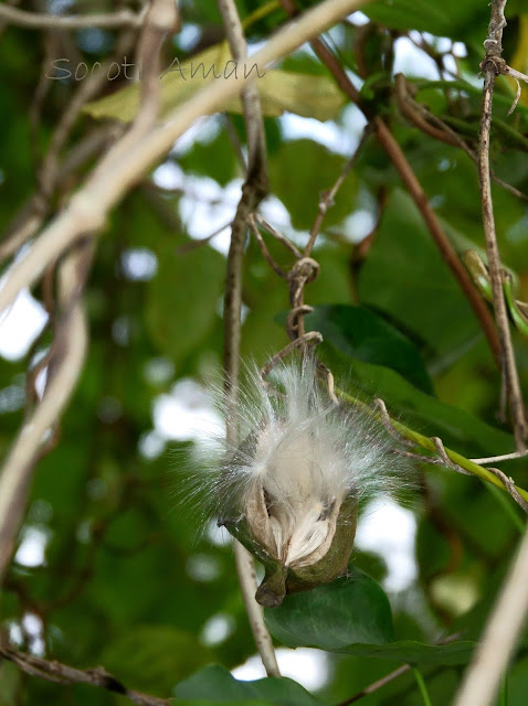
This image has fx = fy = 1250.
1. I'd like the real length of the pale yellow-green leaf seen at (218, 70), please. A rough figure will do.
11cm.
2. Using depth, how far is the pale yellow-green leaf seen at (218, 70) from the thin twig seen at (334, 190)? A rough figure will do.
11cm.
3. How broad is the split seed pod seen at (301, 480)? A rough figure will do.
5cm.
